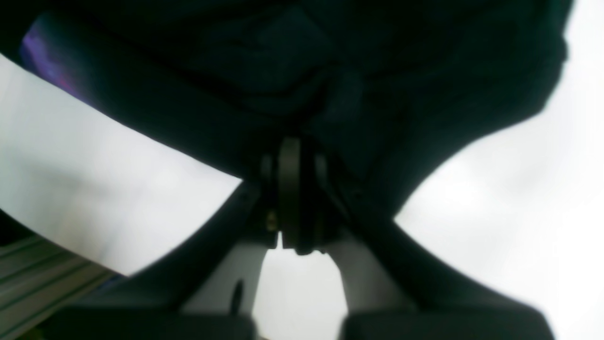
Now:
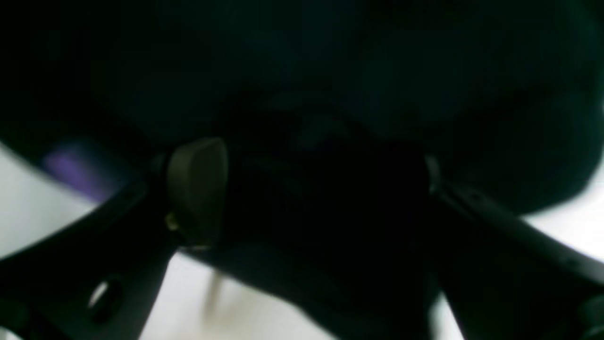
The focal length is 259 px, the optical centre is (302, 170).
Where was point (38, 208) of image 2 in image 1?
[38, 126]
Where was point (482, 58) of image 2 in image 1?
out of view
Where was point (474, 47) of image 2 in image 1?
out of view
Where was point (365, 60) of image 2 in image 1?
out of view
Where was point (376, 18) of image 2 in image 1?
out of view
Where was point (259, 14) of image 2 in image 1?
out of view
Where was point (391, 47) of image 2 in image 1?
out of view
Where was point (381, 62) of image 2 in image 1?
out of view
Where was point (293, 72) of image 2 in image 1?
out of view
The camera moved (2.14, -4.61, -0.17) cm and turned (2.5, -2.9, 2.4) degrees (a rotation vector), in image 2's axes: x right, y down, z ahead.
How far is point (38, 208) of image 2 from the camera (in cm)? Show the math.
Match in image 1: (38, 126)
Lens distortion: small
With the camera's turn undone = (38, 126) rotated by (-2.5, 2.9, -2.4) degrees = (63, 150)
Disparity in y = 150 − 208 = -58 px
Pixels from centre = 150 − 170 = -20 px
Depth = (focal length × move down − pixels from centre × move ahead) ÷ disparity = (259 × (-4.61) − (-20) × (-0.17)) ÷ (-58) = (-1193.99 − 3.4) ÷ (-58) = -1197.39 ÷ (-58) = 20.6 cm
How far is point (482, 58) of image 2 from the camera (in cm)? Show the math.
Match in image 1: out of view, so can't triangulate
Depth ≈ 11.5 cm
